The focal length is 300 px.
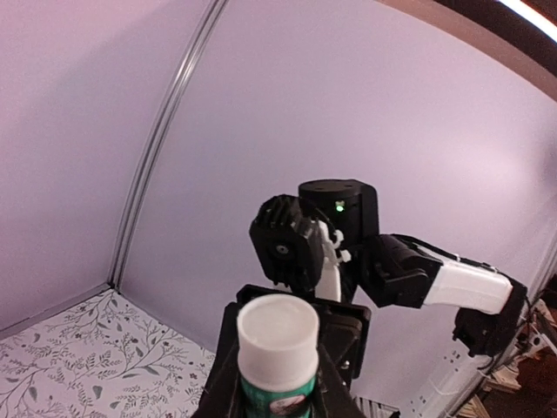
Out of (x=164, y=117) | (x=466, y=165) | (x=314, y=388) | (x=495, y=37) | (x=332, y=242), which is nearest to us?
(x=314, y=388)

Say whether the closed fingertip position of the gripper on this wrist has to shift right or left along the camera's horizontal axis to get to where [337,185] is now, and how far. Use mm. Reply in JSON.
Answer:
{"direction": "right", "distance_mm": 55}

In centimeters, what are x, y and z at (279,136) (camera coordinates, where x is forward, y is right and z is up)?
(63.3, 0.8, 15.0)

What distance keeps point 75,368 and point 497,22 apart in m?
2.89

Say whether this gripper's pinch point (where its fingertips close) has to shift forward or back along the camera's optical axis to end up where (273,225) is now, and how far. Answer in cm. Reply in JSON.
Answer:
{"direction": "forward", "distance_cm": 6.4}

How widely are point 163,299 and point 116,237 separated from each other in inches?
8.06

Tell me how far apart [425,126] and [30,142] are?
0.75 m

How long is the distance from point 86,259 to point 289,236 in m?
0.65

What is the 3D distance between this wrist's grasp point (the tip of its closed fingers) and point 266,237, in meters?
0.08

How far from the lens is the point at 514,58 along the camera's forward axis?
1564 mm

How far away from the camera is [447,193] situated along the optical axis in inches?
22.71

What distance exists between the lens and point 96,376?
411 mm

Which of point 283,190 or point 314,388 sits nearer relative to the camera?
point 314,388

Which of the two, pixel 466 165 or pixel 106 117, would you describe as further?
pixel 466 165

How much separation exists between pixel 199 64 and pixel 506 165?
772 mm

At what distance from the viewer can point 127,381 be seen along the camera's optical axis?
440 mm

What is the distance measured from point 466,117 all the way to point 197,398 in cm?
82.0

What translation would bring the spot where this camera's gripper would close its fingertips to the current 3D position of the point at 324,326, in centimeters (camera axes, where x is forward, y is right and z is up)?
(8.2, 3.0, -2.4)

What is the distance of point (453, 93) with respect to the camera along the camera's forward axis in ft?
1.81

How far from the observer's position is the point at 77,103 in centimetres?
41.2

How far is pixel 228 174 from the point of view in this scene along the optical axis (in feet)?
2.17

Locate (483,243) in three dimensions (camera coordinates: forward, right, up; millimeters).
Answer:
(568, 478, -88)

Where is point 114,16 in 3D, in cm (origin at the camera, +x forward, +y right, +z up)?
(38.8, -27.8, 32.4)

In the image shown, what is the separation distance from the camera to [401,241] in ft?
1.03

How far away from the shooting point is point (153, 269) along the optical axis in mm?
719

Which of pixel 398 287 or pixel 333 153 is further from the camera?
pixel 333 153

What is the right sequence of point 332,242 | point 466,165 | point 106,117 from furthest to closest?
1. point 466,165
2. point 106,117
3. point 332,242
